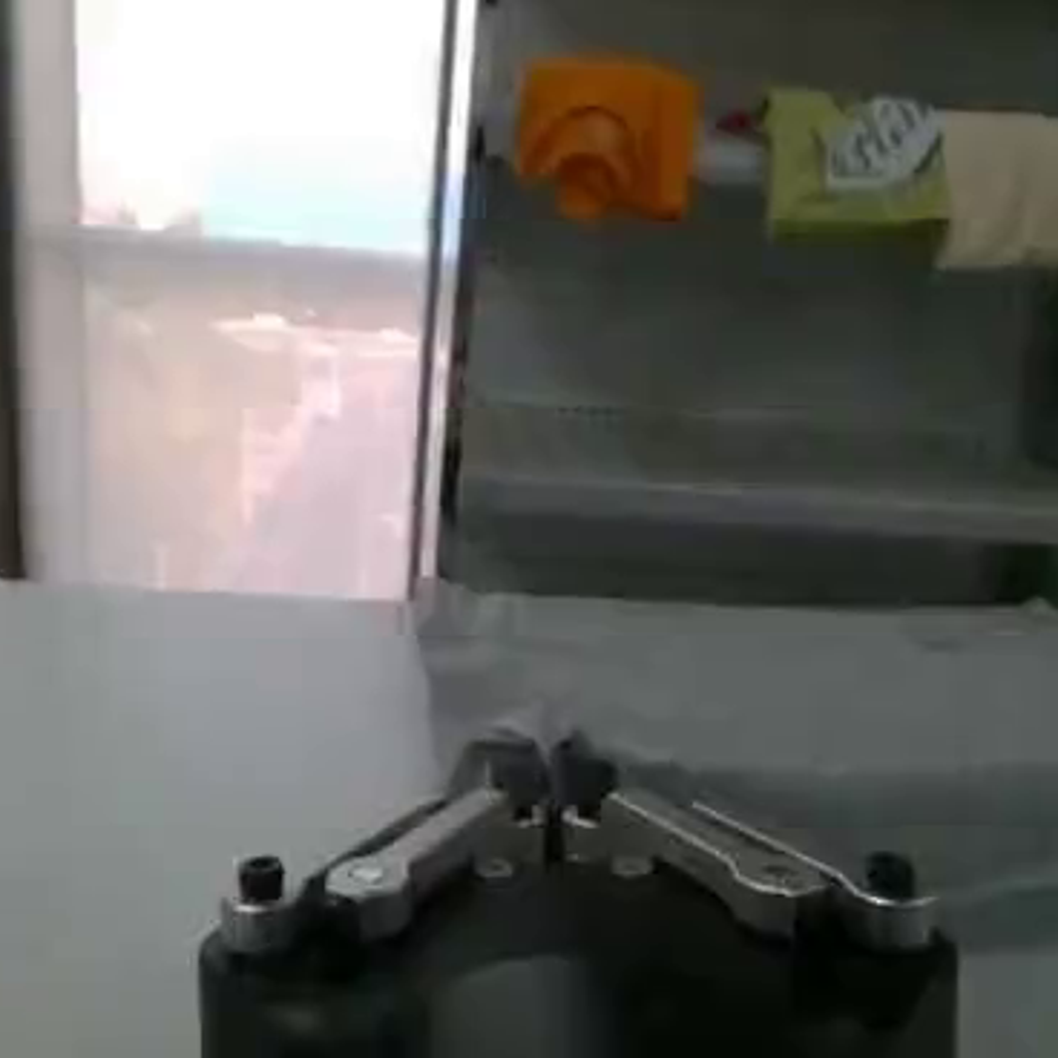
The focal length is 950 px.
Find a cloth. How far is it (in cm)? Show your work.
Position in the image: (605, 107)
Edges: (519, 134), (694, 146)
Span in the image = √((694 − 519)² + (146 − 134)²) = 175 px
Real span ≈ 17.7 cm
Distance from the camera = focal length × real span ÷ span in the image = 950 × 17.7 ÷ 175 = 96.1 cm
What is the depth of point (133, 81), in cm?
143.8
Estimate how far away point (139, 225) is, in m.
1.49
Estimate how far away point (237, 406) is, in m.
1.57
